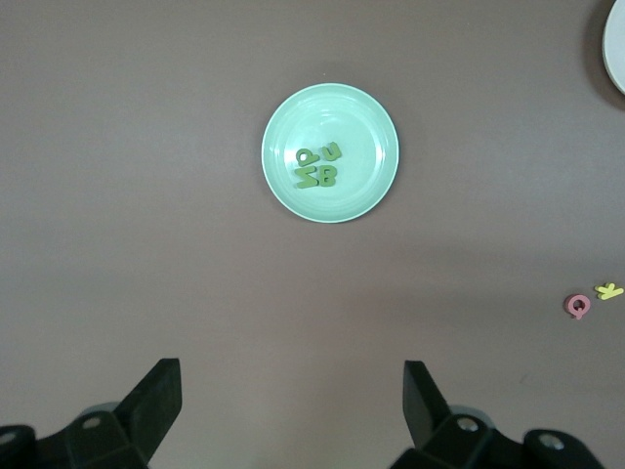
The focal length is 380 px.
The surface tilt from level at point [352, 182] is 2°.
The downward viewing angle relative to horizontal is 83°.
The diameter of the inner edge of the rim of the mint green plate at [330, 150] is 18.8 centimetres.
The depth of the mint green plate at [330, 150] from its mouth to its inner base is 1.9 centimetres.
